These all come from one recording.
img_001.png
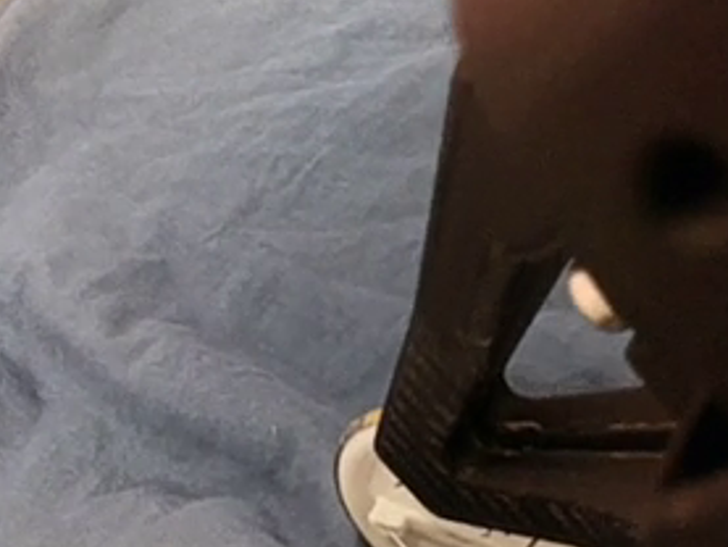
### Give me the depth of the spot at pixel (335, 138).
0.27 m

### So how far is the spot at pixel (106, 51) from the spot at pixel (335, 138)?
0.10 m

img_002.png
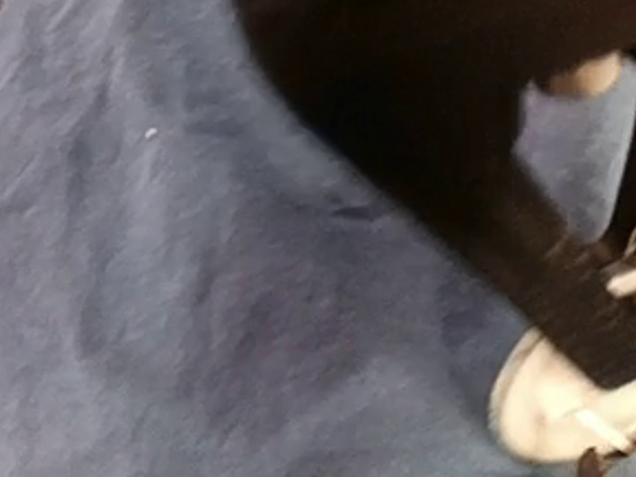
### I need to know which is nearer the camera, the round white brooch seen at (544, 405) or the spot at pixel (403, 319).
The round white brooch seen at (544, 405)

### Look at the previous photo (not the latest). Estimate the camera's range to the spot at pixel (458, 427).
0.11 m

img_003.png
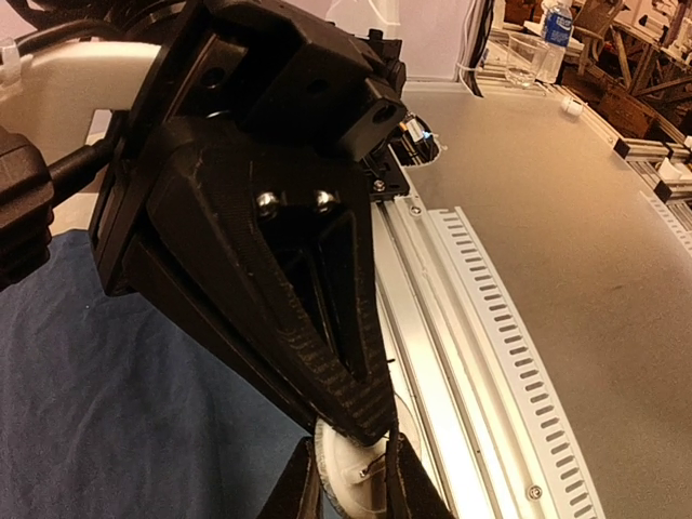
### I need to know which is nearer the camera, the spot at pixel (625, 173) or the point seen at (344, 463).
The point seen at (344, 463)

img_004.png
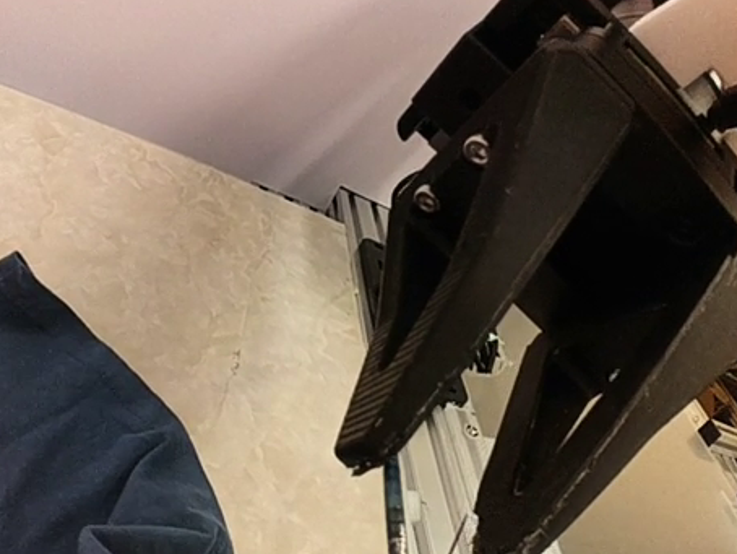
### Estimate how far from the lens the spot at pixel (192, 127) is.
0.58 m

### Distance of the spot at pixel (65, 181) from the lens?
0.39 m

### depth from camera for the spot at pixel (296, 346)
0.38 m

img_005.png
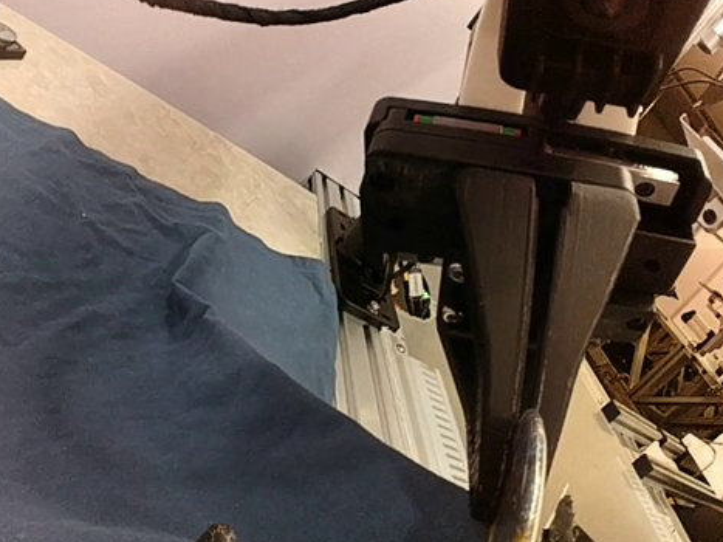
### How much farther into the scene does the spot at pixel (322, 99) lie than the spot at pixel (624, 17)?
0.61 m

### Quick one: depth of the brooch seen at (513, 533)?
0.09 m

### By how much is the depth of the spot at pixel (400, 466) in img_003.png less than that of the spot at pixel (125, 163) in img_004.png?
0.38 m

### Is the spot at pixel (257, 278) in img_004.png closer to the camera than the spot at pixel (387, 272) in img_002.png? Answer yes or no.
No

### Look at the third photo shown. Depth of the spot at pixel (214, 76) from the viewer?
0.08 m

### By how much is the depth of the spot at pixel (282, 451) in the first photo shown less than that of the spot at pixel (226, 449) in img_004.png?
0.08 m

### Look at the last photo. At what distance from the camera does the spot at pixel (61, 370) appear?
0.24 m

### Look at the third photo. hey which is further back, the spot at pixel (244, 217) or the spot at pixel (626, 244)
The spot at pixel (626, 244)

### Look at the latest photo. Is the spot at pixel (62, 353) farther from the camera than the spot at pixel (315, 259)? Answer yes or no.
No

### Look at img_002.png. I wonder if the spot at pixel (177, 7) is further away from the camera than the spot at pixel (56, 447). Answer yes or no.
Yes

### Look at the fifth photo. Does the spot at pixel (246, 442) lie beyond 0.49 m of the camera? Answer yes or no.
No

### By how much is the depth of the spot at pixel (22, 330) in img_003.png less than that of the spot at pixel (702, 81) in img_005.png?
0.44 m

